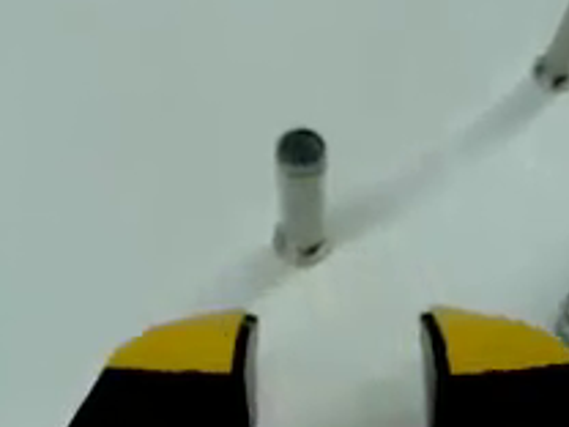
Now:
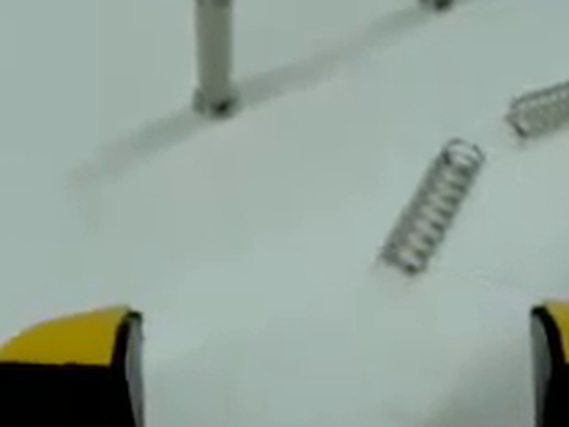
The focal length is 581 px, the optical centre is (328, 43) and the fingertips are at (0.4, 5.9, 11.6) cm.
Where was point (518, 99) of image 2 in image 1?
out of view
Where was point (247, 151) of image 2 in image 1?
[346, 299]
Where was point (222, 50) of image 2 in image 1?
[314, 207]
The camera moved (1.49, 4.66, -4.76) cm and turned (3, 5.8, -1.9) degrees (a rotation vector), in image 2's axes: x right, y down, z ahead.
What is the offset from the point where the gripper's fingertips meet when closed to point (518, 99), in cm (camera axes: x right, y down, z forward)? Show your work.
In image 1: out of view, so can't triangulate
Depth by eye ≈ 22.4 cm
Right of the camera ≈ 7.6 cm
Down from the camera ≈ 2.3 cm
From the fingertips = (right, down, depth) − fingertips = (7.6, 2.3, 22.4) − (0.4, 5.9, 11.6) = (7.2, -3.6, 10.8) cm
Between the fingers? no
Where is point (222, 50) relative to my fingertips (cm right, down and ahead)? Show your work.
In image 1: (314, 207)
Lens distortion: small
Corrected for the turn = (314, 207) rotated by (-3, -5.8, 1.9) degrees = (248, 240)
Shift in y = 240 − 50 = 190 px
Pixels from centre = 240 − 43 = 197 px
Depth = (focal length × move down − pixels from centre × move ahead) / shift = (581 × 4.66 − 197 × (-4.76)) / 190 = (2707.46 − (-937.72)) / 190 = 3645.18 / 190 = 19.2 cm
Right of the camera = (x − centre x) × depth / focal length = (222 − 328) × 19.2 / 581 = -3.5 cm
Down from the camera = (y − centre y) × depth / focal length = (50 − 43) × 19.2 / 581 = 0.2 cm
From the fingertips = (right, down, depth) − fingertips = (-3.5, 0.2, 19.2) − (0.4, 5.9, 11.6) = (-3.9, -5.7, 7.6) cm
Between the fingers? no
